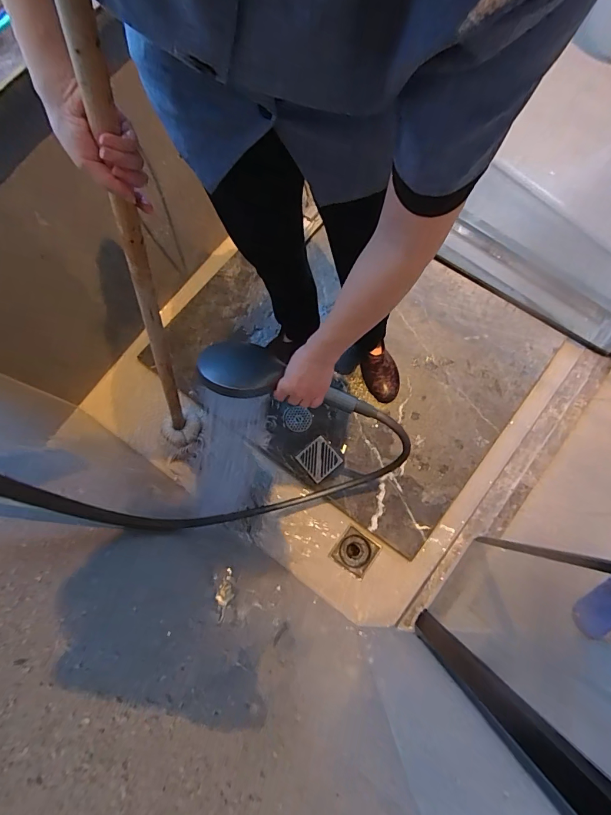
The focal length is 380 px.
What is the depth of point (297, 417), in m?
1.01
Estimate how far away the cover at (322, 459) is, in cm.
98.6
